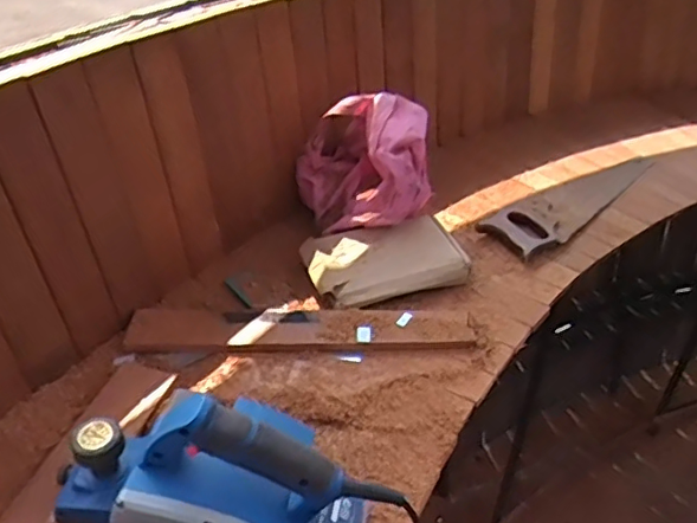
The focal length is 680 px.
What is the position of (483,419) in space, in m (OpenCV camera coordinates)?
(0.348, 0.408, 1.732)

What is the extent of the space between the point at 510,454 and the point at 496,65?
0.992 metres

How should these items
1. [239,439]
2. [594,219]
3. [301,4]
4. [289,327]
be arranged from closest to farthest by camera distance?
[239,439], [289,327], [301,4], [594,219]

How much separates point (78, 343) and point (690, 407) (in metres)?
1.720

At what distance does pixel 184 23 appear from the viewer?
2.806 ft

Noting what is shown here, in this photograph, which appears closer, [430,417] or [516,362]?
[430,417]

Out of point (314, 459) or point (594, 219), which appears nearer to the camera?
point (314, 459)

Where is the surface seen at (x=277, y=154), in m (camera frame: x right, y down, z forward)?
(-0.107, -0.162, 1.031)

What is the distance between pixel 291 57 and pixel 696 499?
1497 mm

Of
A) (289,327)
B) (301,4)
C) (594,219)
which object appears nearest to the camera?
(289,327)

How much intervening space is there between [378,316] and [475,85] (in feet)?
2.311

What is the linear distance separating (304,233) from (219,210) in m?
0.165

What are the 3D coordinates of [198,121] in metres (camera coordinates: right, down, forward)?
(-0.197, -0.184, 0.901)

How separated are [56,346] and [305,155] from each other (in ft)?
1.426

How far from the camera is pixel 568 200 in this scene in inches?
44.68

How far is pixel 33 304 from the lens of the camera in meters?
0.739

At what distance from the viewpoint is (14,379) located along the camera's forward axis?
0.726 meters

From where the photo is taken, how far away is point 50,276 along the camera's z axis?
75.3 cm

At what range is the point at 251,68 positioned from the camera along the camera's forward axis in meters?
0.948

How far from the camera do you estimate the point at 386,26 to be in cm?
114.8

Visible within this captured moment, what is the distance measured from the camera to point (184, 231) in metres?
0.914

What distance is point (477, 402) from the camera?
0.775 metres

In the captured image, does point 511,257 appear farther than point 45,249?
Yes
